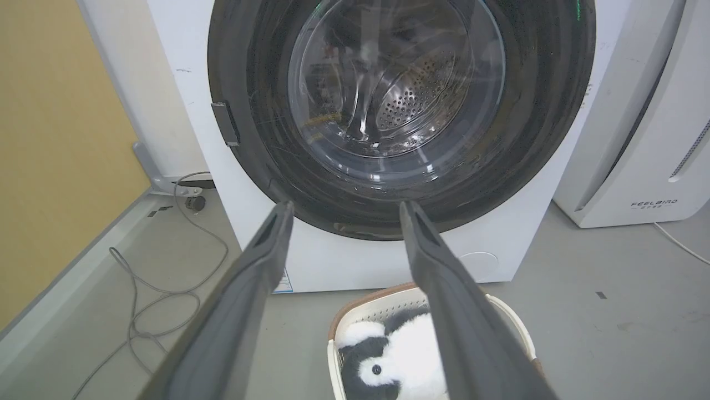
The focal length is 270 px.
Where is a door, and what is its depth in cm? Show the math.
Location: (255, 111)
Edges: (217, 120), (572, 120)
Apparent size = 572 - 217 = 355 px
True size ≈ 48.4 cm
Distance = focal length · true size / apparent size = 270 · 48.4 / 355 = 36.8 cm
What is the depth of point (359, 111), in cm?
44.1
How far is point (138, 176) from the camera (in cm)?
95.0
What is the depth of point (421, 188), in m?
0.46
